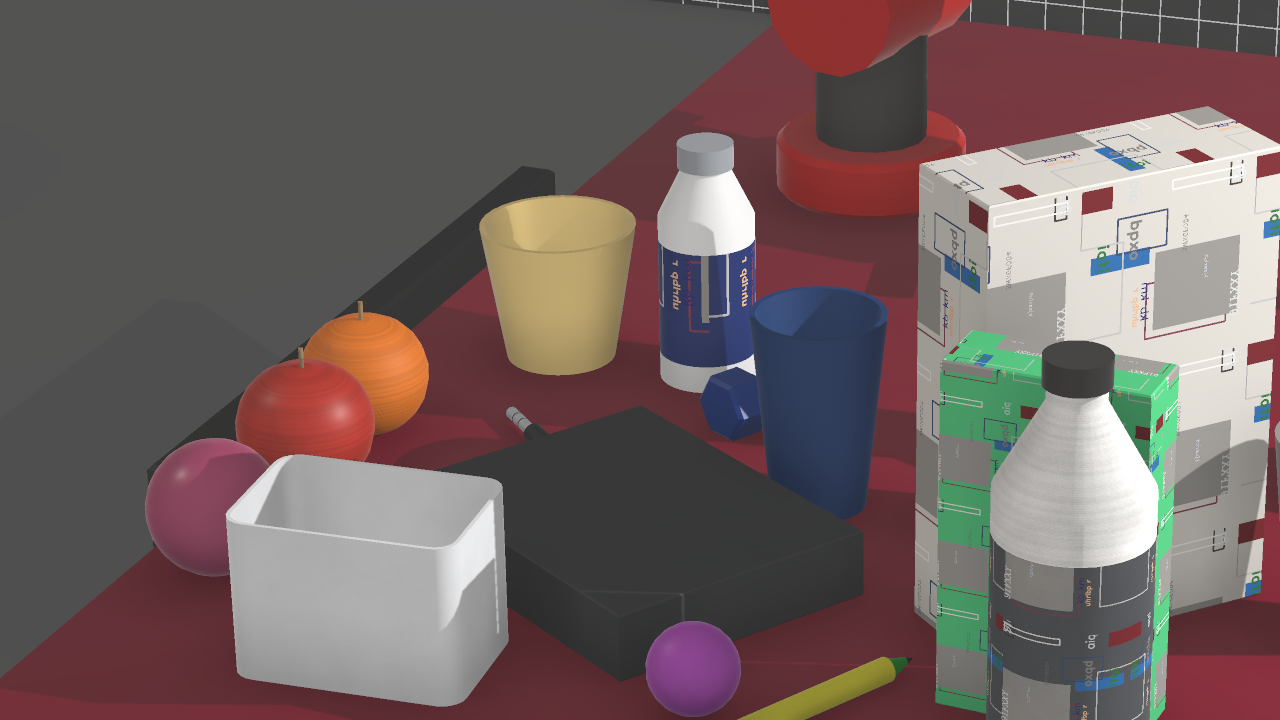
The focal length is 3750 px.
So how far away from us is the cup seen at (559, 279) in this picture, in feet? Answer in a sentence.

Judging by eye, the cup seen at (559, 279) is 6.5 ft from the camera.

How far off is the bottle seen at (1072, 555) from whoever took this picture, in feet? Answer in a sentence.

The camera is separated from the bottle seen at (1072, 555) by 5.1 ft.

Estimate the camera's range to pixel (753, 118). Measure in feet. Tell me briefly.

Pixel (753, 118) is at a depth of 7.8 ft.

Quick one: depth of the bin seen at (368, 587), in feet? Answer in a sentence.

The bin seen at (368, 587) lies at roughly 5.5 ft from the camera.

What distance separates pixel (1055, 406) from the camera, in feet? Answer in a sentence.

Relative to the camera, pixel (1055, 406) sits at a depth of 5.1 ft.

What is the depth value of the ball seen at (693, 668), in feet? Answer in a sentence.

The camera is separated from the ball seen at (693, 668) by 5.4 ft.

